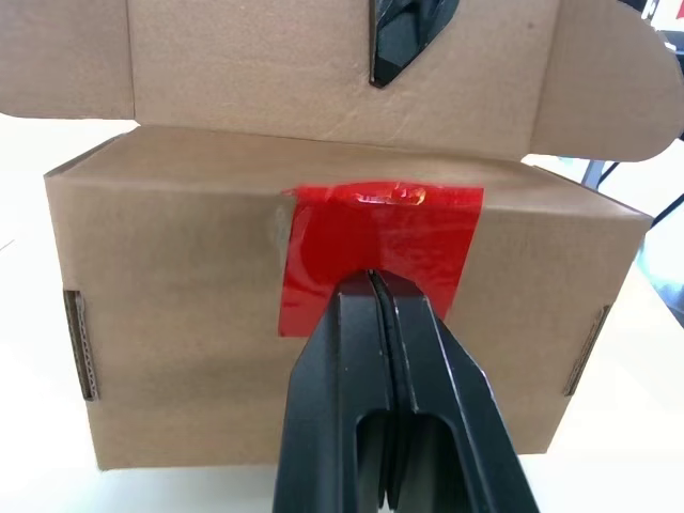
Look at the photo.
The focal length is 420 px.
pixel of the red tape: [374, 231]
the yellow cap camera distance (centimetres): Yellow cap not found
